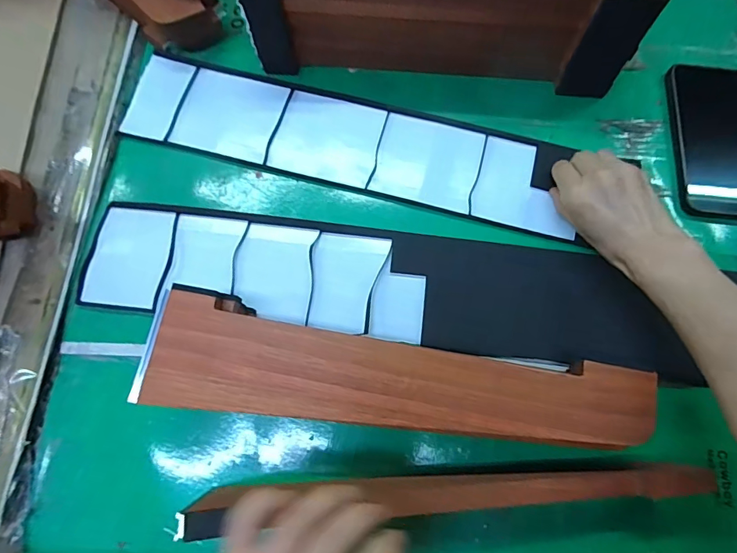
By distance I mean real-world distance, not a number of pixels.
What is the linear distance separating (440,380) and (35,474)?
313 millimetres

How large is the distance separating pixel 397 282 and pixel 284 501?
0.639 ft

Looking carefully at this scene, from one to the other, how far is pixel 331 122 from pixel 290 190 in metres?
0.081

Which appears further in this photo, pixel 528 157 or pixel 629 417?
pixel 528 157

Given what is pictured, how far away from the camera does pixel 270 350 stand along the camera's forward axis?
0.302 m

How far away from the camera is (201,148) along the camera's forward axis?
16.51 inches

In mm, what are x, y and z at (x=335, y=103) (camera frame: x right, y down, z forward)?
(-32, -171, 429)

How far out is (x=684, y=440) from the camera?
342 mm

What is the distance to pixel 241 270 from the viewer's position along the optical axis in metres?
0.380

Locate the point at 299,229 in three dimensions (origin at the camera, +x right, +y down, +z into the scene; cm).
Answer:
(-6.1, -4.2, 39.2)

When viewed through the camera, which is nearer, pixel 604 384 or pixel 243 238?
pixel 604 384

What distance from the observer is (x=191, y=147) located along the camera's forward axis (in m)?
0.420

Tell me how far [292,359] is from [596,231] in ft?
0.819

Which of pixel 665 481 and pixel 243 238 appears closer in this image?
pixel 665 481

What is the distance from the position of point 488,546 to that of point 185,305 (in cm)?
28.9

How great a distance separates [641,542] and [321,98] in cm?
47.0

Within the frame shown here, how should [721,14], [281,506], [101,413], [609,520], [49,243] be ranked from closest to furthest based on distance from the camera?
1. [281,506]
2. [609,520]
3. [101,413]
4. [49,243]
5. [721,14]

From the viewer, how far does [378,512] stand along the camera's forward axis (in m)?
0.234

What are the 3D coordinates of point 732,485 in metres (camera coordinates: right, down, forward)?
(0.285, 0.163, 0.325)

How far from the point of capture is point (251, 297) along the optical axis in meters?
0.374

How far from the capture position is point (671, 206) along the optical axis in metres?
0.383

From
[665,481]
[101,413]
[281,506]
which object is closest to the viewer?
[281,506]

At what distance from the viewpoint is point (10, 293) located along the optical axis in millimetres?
383
